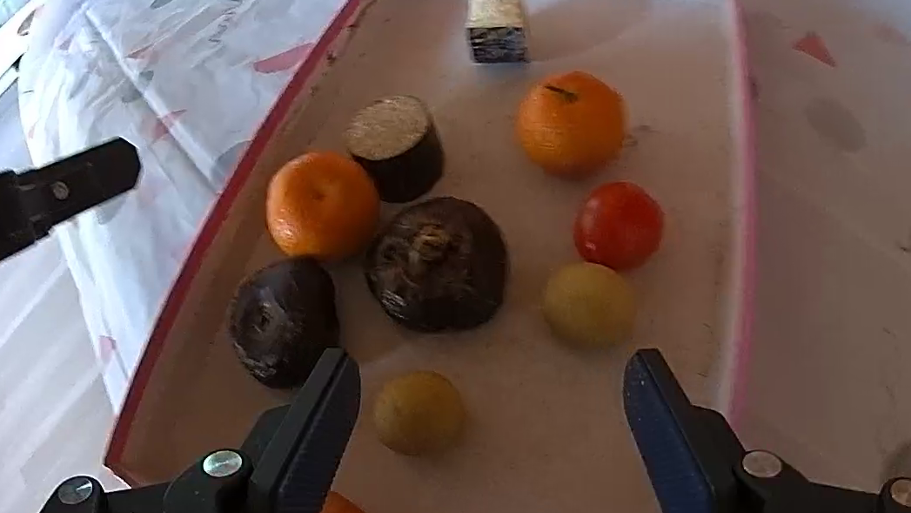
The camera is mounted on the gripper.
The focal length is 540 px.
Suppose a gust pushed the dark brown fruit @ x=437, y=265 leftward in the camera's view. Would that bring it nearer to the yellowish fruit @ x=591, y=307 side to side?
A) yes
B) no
B
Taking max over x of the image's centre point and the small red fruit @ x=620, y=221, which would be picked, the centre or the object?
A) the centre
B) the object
B
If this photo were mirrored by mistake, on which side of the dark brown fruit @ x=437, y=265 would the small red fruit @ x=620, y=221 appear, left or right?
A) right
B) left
B
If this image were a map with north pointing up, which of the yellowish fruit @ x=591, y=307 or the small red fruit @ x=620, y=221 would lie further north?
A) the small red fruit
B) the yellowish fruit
A
